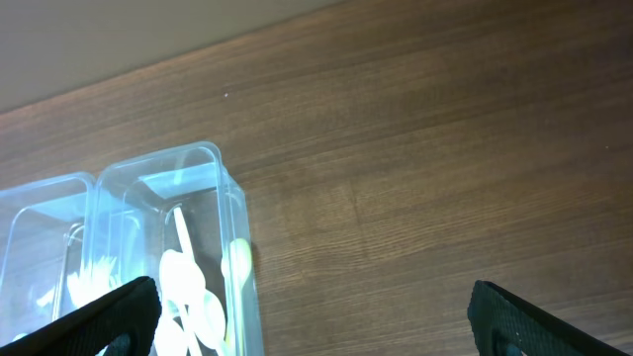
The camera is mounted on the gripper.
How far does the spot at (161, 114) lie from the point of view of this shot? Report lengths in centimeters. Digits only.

46.7

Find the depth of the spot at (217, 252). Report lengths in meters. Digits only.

0.377

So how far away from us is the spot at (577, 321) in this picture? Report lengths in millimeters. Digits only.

302

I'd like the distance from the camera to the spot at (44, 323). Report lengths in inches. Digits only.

14.8

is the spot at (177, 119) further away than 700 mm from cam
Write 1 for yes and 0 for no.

0

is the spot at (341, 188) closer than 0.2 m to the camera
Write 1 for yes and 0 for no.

0

